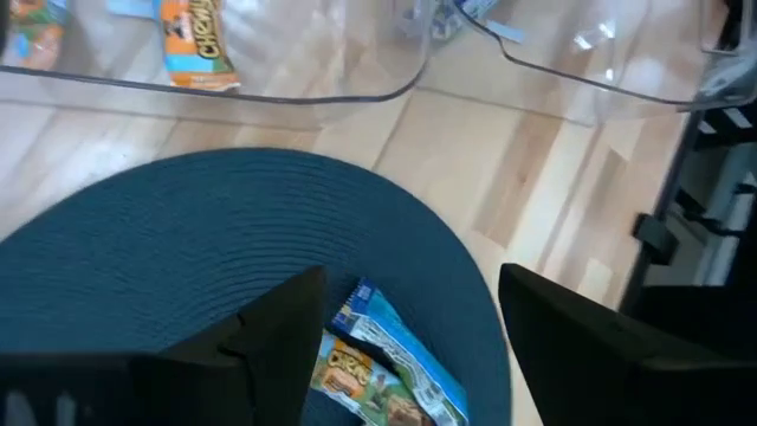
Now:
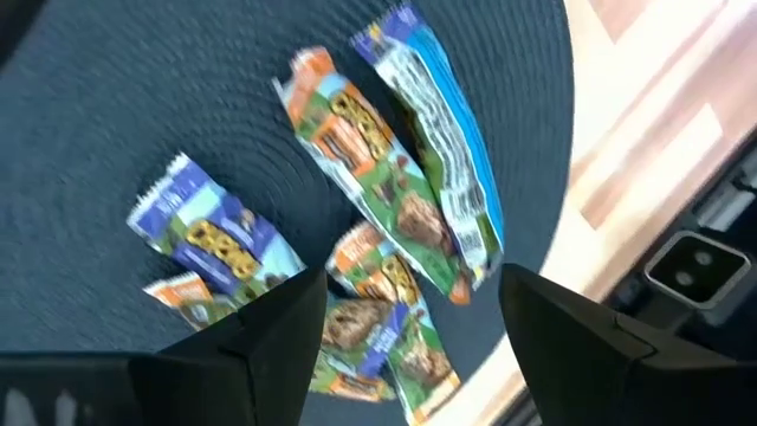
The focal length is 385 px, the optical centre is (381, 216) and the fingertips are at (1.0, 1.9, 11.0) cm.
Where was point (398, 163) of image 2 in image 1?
[379, 380]
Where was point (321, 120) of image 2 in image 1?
[324, 373]
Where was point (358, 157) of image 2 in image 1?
[351, 388]
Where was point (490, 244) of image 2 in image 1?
[456, 417]
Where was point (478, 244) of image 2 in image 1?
[449, 419]
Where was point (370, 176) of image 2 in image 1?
[363, 397]
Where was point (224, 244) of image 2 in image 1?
out of view
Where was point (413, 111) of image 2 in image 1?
[380, 347]
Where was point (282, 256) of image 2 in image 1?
out of view
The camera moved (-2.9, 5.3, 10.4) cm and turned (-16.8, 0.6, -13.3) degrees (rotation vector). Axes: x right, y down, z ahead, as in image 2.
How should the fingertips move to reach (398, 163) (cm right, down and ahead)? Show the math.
Match in image 1: (379, 380)
Lens distortion: small
Without the rotation = (379, 380) rotated by (16.8, -0.6, 13.3) degrees = (353, 254)
Parallax in y = 254 - 163 = 91 px
Pixels from centre = 254 - 216 = 38 px
Depth = (focal length · move down - pixels from centre · move ahead) / parallax = (385 · 5.3 - 38 · 10.4) / 91 = (2040.5 - 395.2) / 91 = 1645.3 / 91 = 18.1 cm
Right of the camera = (x - centre x) · depth / focal length = (398 - 381) · 18.1 / 385 = 0.8 cm
Down from the camera = (y - centre y) · depth / focal length = (163 - 216) · 18.1 / 385 = -2.5 cm
Offset = (right, down, depth) - fingertips = (0.8, -2.5, 18.1) - (1.0, 1.9, 11.0) = (-0.2, -4.4, 7.1) cm
Between the fingers? no
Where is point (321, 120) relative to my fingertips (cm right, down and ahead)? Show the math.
Match in image 1: (324, 373)
Lens distortion: small
Without the rotation = (324, 373) rotated by (16.8, -0.6, 13.3) degrees = (304, 237)
Parallax in y = 237 - 120 = 117 px
Pixels from centre = 237 - 216 = 21 px
Depth = (focal length · move down - pixels from centre · move ahead) / parallax = (385 · 5.3 - 21 · 10.4) / 117 = (2040.5 - 218.4) / 117 = 1822.1 / 117 = 15.6 cm
Right of the camera = (x - centre x) · depth / focal length = (321 - 381) · 15.6 / 385 = -2.4 cm
Down from the camera = (y - centre y) · depth / focal length = (120 - 216) · 15.6 / 385 = -3.9 cm
Offset = (right, down, depth) - fingertips = (-2.4, -3.9, 15.6) - (1.0, 1.9, 11.0) = (-3.4, -5.8, 4.6) cm
Between the fingers? no
